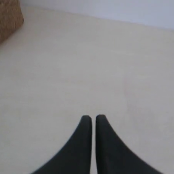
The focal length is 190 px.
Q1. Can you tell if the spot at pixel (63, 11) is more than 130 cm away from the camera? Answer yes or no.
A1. no

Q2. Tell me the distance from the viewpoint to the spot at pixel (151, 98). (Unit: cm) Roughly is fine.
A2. 46 cm

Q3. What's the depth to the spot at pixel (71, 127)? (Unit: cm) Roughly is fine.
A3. 40 cm

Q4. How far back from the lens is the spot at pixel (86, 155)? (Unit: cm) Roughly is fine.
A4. 7 cm

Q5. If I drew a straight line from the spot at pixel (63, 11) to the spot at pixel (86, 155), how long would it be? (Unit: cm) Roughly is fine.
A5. 57 cm

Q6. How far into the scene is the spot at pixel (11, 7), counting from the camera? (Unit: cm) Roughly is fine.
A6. 43 cm

